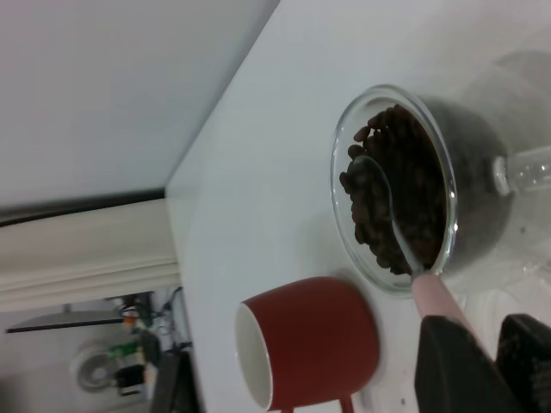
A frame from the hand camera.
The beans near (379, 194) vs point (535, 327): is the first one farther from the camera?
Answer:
Yep
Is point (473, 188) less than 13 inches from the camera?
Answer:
Yep
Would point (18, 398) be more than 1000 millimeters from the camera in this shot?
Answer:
Yep
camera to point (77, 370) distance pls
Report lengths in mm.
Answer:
Looks like 2700 millimeters.
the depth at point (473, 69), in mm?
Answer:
Its depth is about 266 millimeters.
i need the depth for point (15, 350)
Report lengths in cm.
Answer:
About 268.7 centimeters from the camera.
